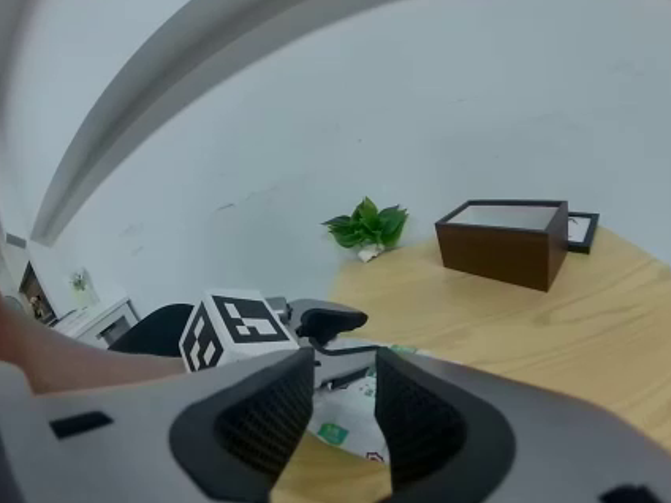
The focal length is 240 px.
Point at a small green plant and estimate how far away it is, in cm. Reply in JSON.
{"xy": [366, 226], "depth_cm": 57.8}
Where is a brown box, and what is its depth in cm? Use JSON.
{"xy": [510, 241], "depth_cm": 31.8}
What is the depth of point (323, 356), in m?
0.21
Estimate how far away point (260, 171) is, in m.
0.65
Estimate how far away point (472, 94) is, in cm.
47.8
